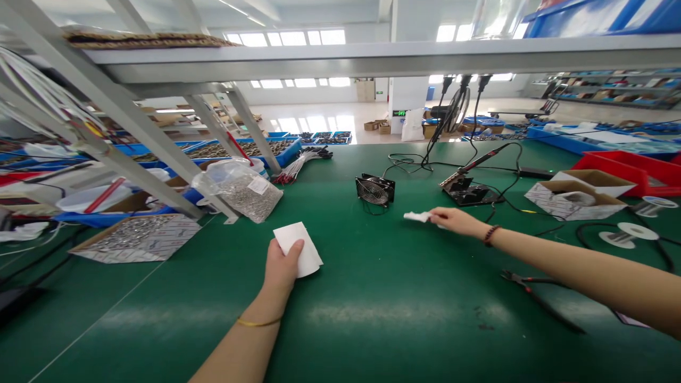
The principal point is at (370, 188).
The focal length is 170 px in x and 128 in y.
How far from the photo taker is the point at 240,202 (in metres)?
0.472

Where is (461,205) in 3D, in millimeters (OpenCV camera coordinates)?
(281, 68, 527)

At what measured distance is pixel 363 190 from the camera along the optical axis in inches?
21.62

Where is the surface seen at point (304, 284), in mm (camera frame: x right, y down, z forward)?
(-130, 256, 342)

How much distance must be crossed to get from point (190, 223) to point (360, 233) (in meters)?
0.473

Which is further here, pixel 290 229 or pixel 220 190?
pixel 220 190

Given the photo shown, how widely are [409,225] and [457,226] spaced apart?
0.482 feet

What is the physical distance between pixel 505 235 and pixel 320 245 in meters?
0.401

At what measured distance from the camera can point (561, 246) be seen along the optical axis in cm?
27.6

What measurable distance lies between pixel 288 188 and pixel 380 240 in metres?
0.449

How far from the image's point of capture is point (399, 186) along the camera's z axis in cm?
70.9

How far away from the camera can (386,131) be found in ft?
11.904

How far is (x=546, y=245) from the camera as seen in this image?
0.928 feet

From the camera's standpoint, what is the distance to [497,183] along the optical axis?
648 millimetres

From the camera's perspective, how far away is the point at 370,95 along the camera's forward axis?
24.951 feet

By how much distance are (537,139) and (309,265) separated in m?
1.439

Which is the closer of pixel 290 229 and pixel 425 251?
pixel 290 229

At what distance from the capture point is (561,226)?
0.441 meters

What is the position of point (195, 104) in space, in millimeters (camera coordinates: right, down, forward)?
(-567, -365, 556)

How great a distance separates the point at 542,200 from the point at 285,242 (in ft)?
2.390
